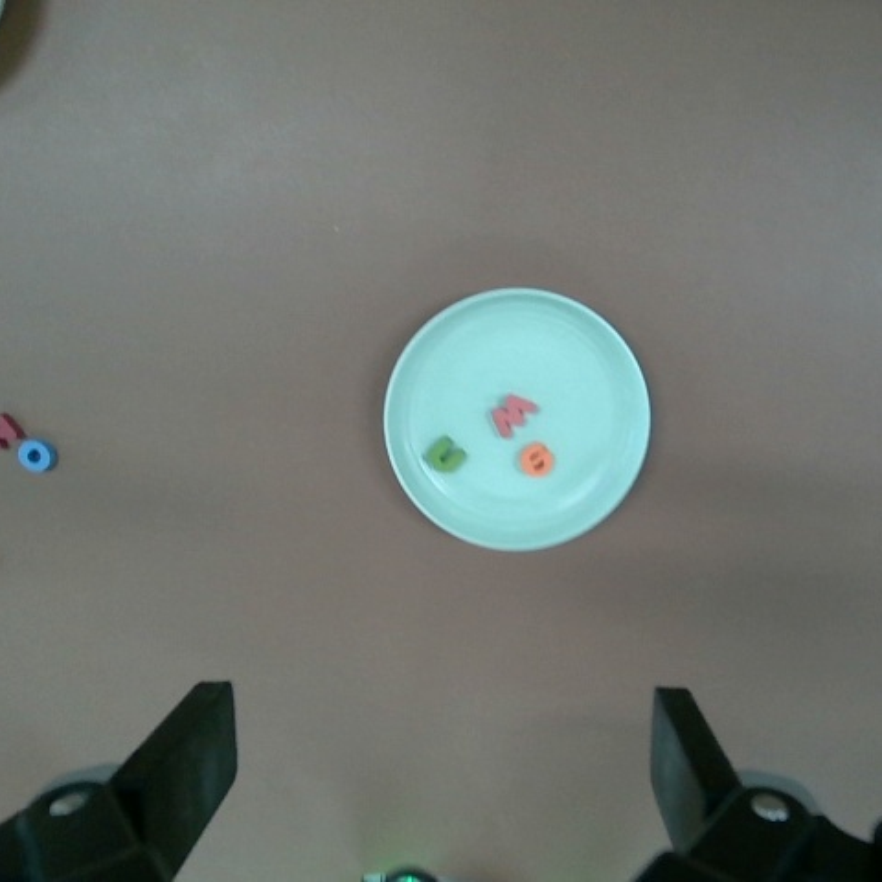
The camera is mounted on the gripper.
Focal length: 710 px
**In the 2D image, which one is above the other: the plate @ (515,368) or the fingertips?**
In the 2D image, the plate @ (515,368) is above the fingertips.

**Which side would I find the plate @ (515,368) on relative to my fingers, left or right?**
Right, no doubt.

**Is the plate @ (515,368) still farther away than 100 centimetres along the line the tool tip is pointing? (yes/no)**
No

